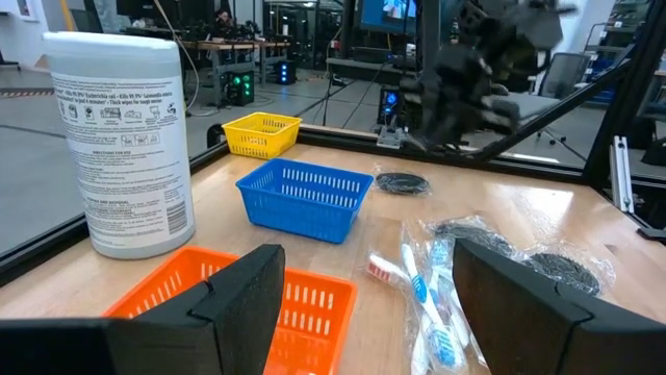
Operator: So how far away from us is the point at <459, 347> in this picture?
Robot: Around 25.3 cm.
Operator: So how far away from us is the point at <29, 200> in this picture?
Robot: Around 186.8 cm.
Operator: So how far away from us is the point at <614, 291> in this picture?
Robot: Around 37.4 cm.
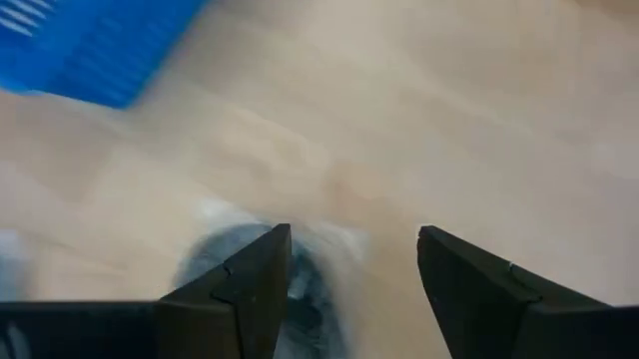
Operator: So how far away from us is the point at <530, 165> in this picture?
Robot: Around 14.4 cm.
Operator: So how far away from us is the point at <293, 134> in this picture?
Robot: Around 16.6 cm.
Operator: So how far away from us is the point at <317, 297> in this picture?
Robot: Around 14.9 cm.
